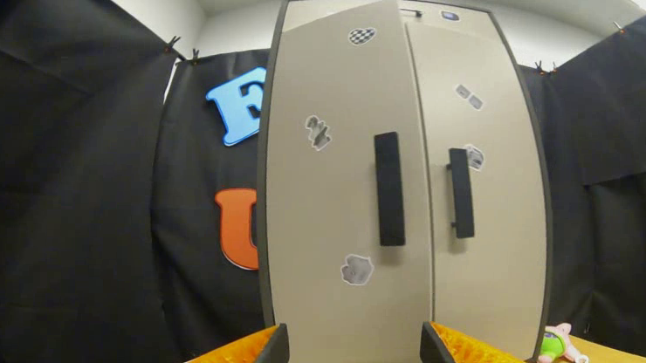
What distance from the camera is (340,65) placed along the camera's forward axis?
42.1cm

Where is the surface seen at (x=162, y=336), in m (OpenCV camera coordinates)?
(-0.585, 0.571, 0.703)

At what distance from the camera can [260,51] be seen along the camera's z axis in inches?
43.90

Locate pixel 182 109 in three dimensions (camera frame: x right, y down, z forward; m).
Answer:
(-0.567, -0.330, 0.978)

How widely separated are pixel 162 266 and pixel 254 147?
579 mm

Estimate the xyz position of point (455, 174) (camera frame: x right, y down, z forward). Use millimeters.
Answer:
(173, -12, 338)

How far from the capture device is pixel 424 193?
1.069 ft

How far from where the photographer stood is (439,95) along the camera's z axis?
0.370 meters

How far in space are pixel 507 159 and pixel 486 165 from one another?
5.4cm

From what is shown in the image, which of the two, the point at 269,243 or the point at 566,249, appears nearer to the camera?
the point at 269,243

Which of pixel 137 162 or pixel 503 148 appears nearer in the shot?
pixel 503 148

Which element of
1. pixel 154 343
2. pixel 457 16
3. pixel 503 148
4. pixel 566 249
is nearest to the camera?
pixel 503 148

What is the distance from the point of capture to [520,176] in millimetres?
375

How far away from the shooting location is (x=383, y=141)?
35.4 centimetres

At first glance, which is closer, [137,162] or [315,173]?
[315,173]

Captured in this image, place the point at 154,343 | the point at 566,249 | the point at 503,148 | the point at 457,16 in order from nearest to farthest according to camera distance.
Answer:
the point at 503,148, the point at 457,16, the point at 154,343, the point at 566,249

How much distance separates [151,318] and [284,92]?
876 millimetres

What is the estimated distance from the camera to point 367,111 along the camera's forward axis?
0.381m

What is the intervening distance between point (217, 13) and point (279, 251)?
2.160 meters

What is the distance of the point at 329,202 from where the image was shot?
0.381 m

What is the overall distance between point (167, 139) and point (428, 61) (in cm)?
91.8

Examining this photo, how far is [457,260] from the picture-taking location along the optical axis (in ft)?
1.064

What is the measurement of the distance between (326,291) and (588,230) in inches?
48.58
